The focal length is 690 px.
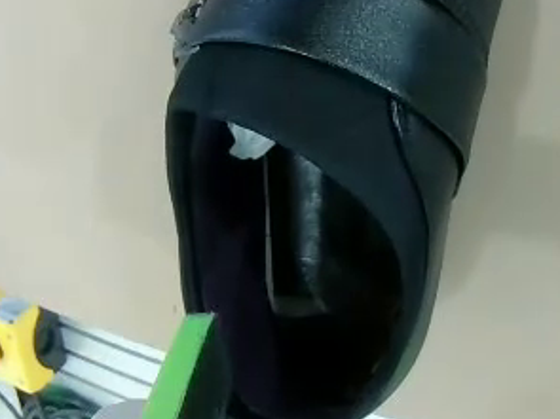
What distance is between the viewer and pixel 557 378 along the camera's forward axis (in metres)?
0.252

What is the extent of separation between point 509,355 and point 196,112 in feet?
0.568

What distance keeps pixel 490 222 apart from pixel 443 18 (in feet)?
0.366

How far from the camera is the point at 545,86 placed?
0.669ft

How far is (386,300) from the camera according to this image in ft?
0.550

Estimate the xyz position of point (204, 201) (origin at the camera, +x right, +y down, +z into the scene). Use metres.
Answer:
(-0.019, -0.002, 0.171)

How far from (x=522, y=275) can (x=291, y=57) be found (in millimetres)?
145

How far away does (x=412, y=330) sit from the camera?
0.515ft

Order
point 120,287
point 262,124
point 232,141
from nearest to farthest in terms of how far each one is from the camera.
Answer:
point 262,124, point 232,141, point 120,287

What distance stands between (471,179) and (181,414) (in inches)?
5.81

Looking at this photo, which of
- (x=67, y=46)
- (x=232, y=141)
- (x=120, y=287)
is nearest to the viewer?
(x=232, y=141)

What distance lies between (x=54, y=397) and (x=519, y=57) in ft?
1.877

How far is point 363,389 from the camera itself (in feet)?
0.562

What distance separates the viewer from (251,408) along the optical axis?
17.9cm

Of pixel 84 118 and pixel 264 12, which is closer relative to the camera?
pixel 264 12

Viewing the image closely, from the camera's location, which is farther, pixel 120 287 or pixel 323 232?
pixel 120 287

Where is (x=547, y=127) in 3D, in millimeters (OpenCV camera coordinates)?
(86, -26, 210)

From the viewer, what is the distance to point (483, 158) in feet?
0.734

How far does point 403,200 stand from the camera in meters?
0.139

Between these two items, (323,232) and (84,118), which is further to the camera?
(84,118)

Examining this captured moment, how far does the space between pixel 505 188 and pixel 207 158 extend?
0.110 m

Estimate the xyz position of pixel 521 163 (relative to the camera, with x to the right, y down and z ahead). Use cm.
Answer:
(7.9, -1.4, 21.9)

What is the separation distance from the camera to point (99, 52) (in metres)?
0.269
